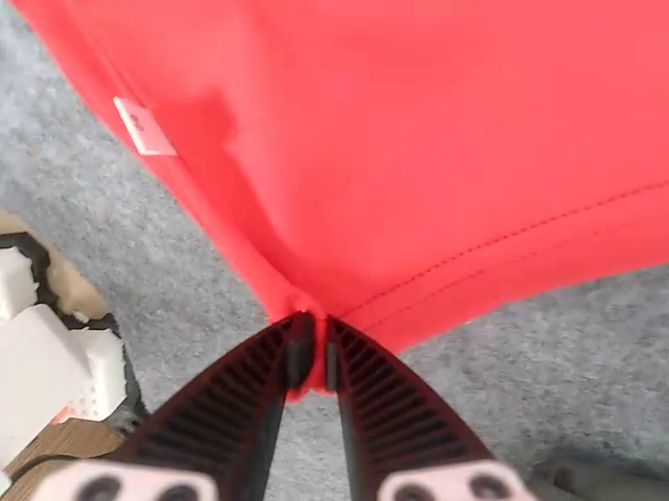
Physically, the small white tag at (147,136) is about 20mm in length.
